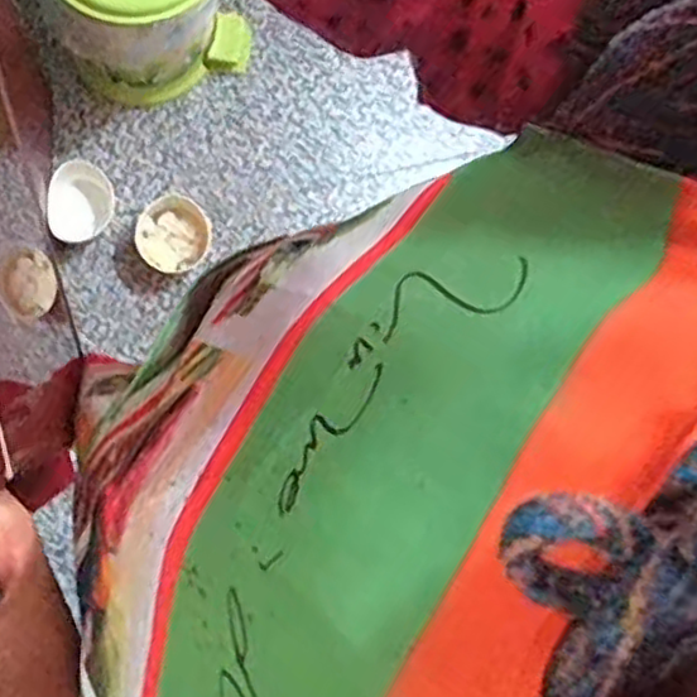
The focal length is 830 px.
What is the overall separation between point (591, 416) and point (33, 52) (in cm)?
133.9

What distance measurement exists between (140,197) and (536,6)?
118.5 cm

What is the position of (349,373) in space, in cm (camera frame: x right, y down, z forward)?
(-0.1, 0.5, 22.1)

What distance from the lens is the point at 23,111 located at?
1.274 meters

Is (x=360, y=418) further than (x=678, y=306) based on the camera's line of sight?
Yes

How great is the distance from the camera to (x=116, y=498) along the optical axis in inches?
11.12

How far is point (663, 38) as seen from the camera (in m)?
0.211

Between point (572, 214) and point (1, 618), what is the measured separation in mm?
249

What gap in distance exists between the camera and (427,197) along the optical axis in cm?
26.6

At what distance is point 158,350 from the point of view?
1.271ft

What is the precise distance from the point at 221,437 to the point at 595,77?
14.2cm

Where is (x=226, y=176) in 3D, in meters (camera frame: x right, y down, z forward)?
(-0.214, -0.301, 1.413)

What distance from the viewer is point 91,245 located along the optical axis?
134.2cm

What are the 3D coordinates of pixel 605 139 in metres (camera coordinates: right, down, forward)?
(0.062, -0.054, 0.221)

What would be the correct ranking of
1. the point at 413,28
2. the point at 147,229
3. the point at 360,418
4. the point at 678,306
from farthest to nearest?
1. the point at 147,229
2. the point at 413,28
3. the point at 360,418
4. the point at 678,306

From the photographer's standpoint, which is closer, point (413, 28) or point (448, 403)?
point (448, 403)

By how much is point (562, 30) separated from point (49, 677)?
0.964 ft

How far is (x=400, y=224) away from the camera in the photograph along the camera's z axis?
0.861 ft

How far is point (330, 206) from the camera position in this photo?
4.763 ft

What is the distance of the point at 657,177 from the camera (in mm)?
205

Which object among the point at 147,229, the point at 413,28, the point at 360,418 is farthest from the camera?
the point at 147,229

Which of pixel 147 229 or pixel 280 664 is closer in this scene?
pixel 280 664

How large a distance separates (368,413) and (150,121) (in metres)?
1.289
